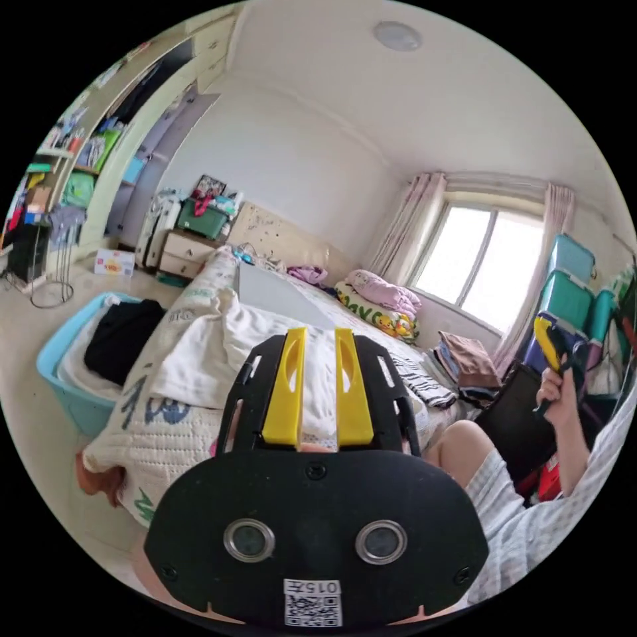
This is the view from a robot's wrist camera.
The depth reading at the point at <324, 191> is 2.41 m.
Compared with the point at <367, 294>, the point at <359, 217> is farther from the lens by 0.77 m.
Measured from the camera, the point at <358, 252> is 3.10 m away.
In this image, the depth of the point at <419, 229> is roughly 2.33 m.
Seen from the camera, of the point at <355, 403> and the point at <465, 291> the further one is the point at <465, 291>.
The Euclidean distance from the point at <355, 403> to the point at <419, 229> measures 3.04 m.
